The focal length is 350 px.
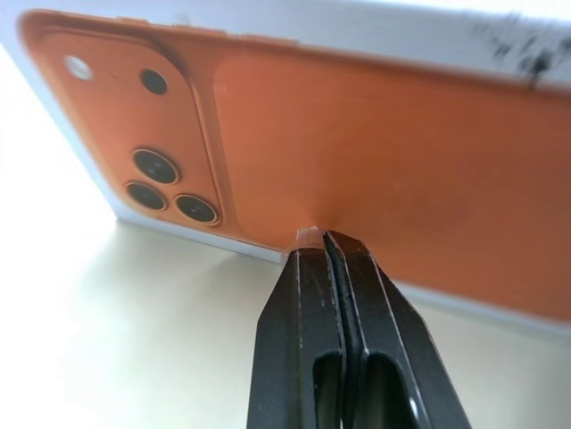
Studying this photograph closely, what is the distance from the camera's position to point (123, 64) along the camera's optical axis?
7.6 cm

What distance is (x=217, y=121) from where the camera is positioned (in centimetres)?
8.0

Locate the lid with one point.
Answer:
(375, 171)

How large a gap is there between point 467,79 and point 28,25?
90mm

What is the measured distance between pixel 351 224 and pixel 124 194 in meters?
0.081

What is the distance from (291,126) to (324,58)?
0.016 m

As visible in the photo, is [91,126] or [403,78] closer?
[403,78]

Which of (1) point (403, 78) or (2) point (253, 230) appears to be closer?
(1) point (403, 78)

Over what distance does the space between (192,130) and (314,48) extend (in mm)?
37

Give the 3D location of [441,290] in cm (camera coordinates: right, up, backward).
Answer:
(4.5, -2.1, -10.2)

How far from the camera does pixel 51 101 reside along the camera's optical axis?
94 millimetres

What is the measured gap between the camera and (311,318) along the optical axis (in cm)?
6.1

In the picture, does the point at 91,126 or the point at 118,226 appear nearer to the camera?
the point at 91,126

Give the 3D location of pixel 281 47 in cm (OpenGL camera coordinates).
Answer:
(-0.1, 3.1, -6.3)

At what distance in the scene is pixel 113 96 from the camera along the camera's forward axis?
0.275 feet

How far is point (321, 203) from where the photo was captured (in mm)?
88

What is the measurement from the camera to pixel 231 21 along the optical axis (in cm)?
6.3

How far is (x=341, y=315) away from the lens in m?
0.062
